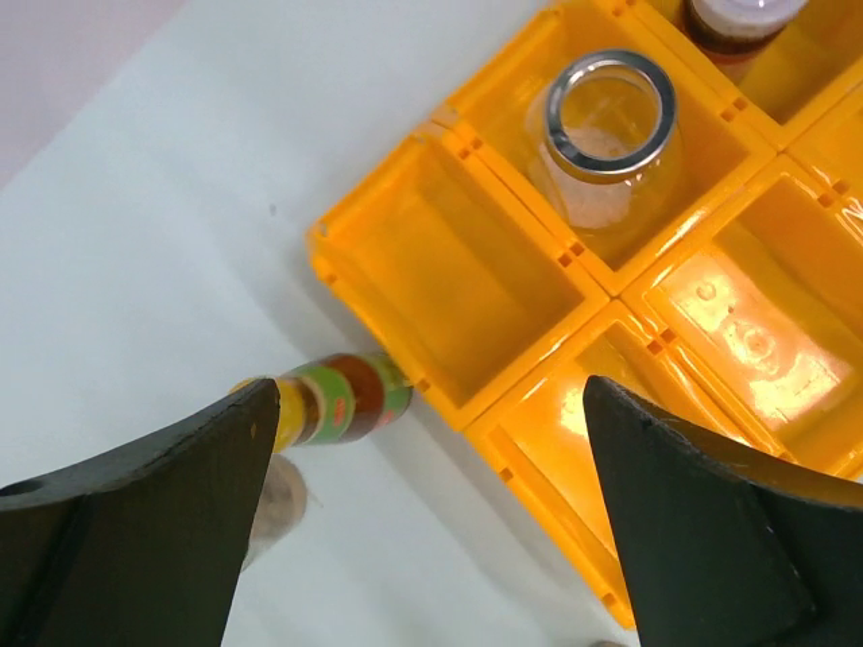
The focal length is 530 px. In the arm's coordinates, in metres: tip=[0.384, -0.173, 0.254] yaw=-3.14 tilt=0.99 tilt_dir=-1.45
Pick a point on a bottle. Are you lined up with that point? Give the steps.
Bottle: pixel (607, 165)
Spot straight below the gripper: (483, 383)
Error right in the picture ≈ 0.070 m
Error up in the picture ≈ 0.114 m
Picture right, in the arm's axes = (cos(yaw), sin(yaw)) = (cos(-3.14), sin(-3.14)) = (-1.000, -0.002)
Picture up, in the arm's axes = (-sin(yaw), cos(yaw)) = (0.002, -1.000)
Move = error right × picture right + error up × picture up = 0.070 × (-1.000, -0.002) + 0.114 × (0.002, -1.000) = (-0.070, -0.114) m
Goal = tip + move = (0.384, -0.173) + (-0.070, -0.114) = (0.314, -0.287) m
Distance to move = √((-0.070)² + (-0.114)²) = 0.134 m
Lined up (within 0.02 m)? 0.134 ≥ 0.02, so no
